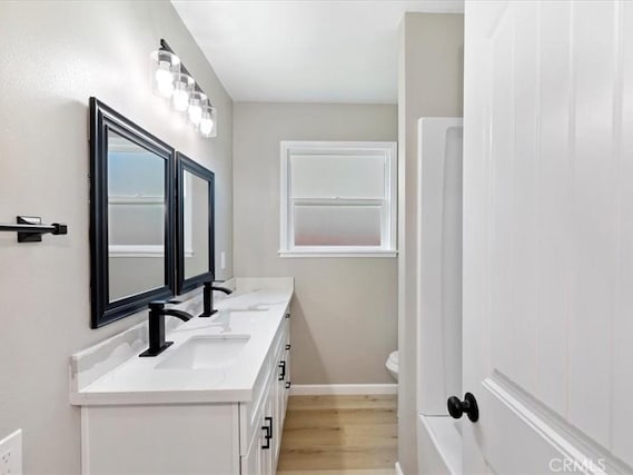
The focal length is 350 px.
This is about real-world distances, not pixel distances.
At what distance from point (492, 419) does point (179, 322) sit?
1.55 m

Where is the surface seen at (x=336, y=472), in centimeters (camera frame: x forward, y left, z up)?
(208, -12, -139)

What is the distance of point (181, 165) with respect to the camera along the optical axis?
1.91 meters

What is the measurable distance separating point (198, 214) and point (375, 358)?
6.28 feet

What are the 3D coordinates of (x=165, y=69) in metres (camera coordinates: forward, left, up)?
(1.57, 0.67, 0.74)

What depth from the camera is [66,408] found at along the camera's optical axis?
3.44ft

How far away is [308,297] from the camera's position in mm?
3048

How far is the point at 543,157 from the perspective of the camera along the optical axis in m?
0.62

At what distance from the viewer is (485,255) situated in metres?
0.83

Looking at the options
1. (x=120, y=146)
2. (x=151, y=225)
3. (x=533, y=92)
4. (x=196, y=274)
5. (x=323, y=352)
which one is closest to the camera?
(x=533, y=92)

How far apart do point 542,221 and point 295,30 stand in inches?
74.4

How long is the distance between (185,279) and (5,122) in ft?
4.12

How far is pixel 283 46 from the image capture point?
2.19 m

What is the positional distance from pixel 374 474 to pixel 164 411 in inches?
59.6

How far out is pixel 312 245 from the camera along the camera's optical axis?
3.17 meters

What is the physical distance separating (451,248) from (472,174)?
2.97ft

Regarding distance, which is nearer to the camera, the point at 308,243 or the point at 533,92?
the point at 533,92

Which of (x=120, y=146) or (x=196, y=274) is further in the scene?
(x=196, y=274)

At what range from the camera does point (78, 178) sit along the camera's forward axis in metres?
1.10

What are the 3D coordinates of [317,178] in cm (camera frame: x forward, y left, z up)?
(316, -1, 53)

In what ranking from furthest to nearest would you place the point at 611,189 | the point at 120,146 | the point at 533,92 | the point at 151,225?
1. the point at 151,225
2. the point at 120,146
3. the point at 533,92
4. the point at 611,189

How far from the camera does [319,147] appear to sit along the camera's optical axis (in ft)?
10.1

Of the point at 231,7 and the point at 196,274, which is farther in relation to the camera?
the point at 196,274
